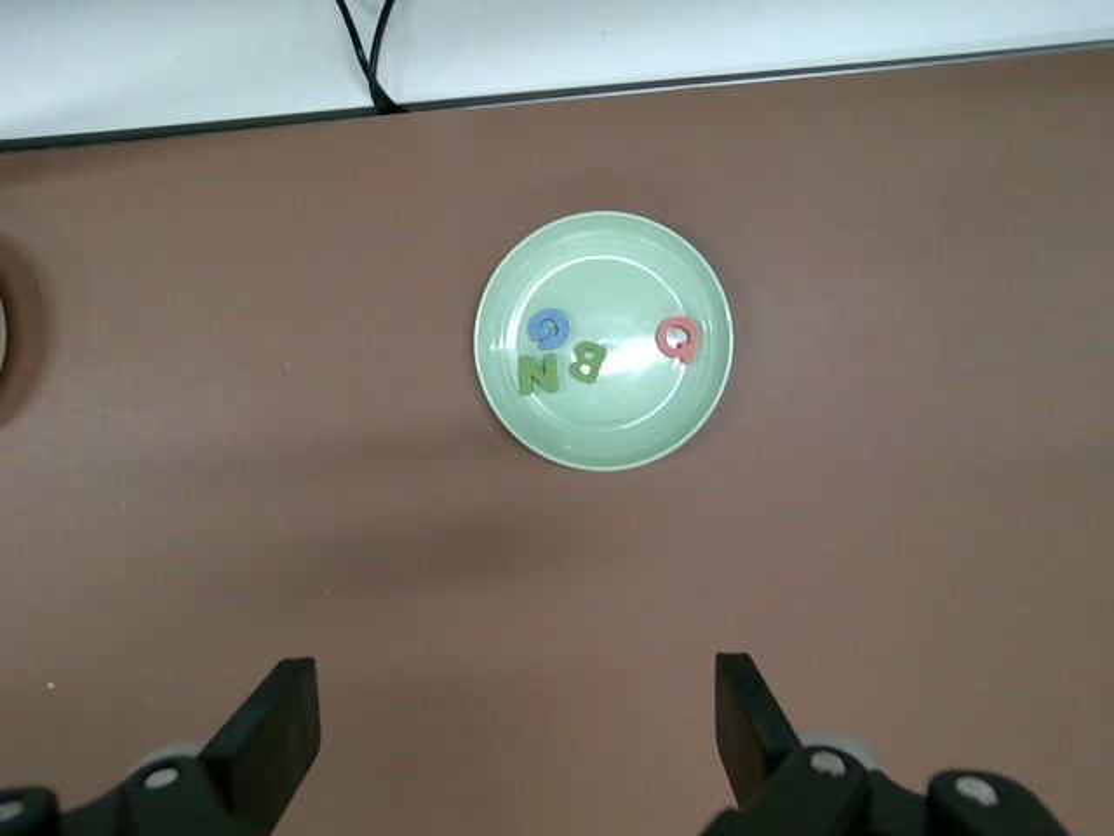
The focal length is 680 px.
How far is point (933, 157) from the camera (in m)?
0.520
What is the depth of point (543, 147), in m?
0.533
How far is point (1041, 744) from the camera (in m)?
0.531
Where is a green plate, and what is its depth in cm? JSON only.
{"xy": [597, 378], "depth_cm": 53.0}
